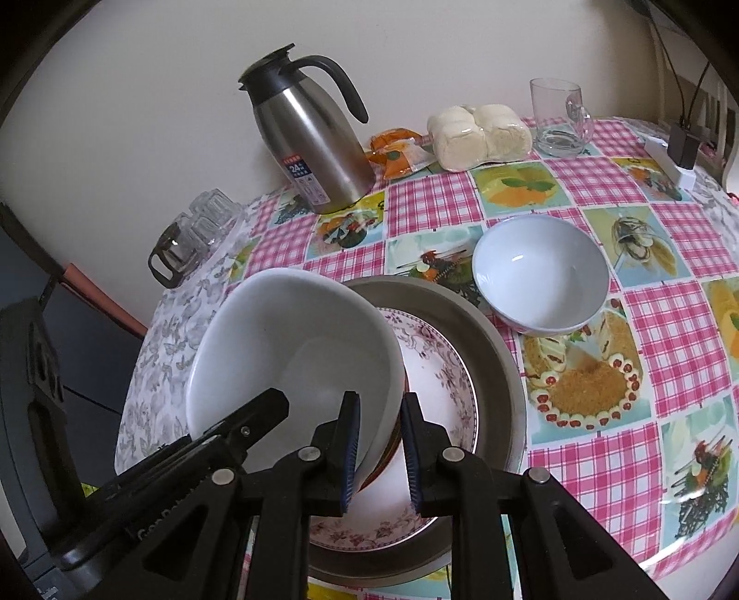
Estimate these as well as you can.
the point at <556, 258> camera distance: 212 mm
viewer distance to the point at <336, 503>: 62 mm
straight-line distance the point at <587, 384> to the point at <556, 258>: 114 mm
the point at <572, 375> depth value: 186 mm
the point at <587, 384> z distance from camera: 177 mm
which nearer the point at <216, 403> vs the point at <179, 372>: the point at <216, 403>
